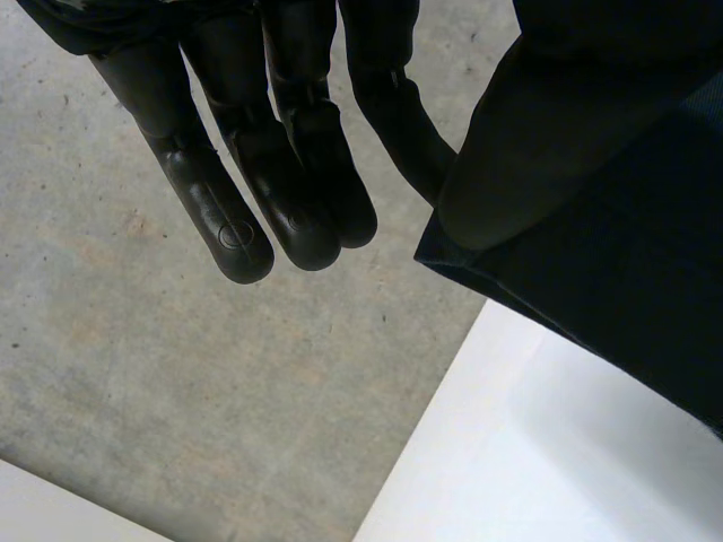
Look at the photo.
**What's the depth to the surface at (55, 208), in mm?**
I'd say 508 mm.

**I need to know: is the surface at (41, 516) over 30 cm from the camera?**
yes

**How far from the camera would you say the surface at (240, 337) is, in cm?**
53.1 cm from the camera.

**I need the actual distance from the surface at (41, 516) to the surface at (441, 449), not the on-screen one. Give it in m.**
Best guess: 0.444 m.

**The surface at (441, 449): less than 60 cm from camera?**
yes

